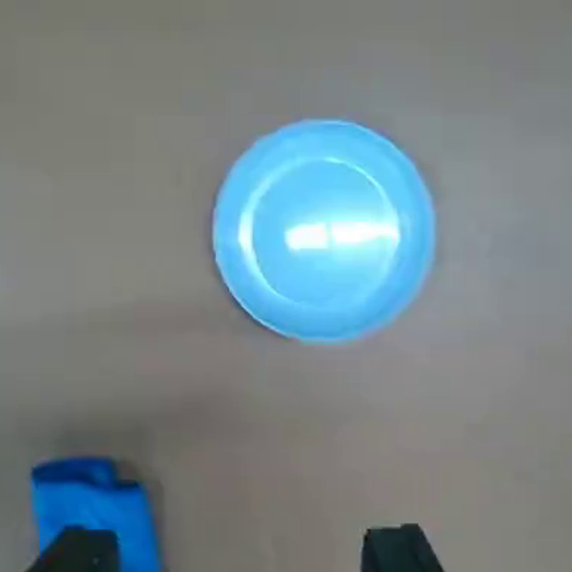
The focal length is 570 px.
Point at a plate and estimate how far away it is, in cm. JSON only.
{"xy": [324, 212], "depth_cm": 52.7}
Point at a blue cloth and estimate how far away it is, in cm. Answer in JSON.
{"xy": [77, 491], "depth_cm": 53.8}
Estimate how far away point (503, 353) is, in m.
0.55
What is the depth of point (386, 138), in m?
0.52
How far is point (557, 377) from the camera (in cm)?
55.8
